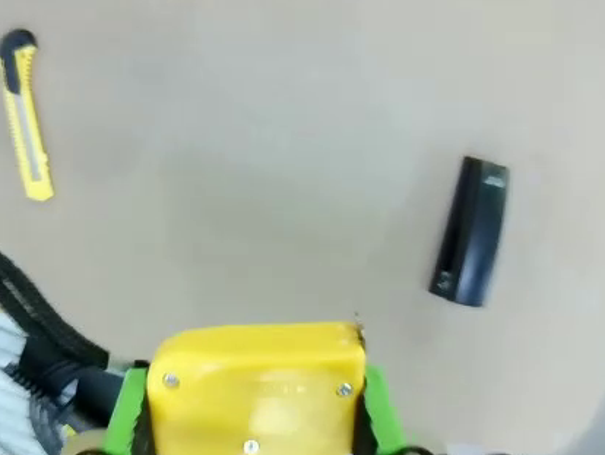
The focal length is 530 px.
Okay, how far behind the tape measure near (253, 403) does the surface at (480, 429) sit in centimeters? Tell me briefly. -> 35.7cm behind.
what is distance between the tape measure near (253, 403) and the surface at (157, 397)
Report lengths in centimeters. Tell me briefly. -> The distance is about 2.4cm.
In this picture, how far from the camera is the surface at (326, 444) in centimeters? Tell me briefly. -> About 12.9cm from the camera.
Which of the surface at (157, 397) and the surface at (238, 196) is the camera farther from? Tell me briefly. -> The surface at (238, 196), by depth.
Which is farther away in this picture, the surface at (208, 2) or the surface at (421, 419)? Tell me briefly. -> The surface at (421, 419) sits farther back.
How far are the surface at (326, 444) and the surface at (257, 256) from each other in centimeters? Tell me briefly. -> The distance is about 30.4cm.
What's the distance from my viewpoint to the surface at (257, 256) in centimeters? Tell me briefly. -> About 42.8cm from the camera.
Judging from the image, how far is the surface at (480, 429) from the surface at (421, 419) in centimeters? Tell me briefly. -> Around 6.7cm.
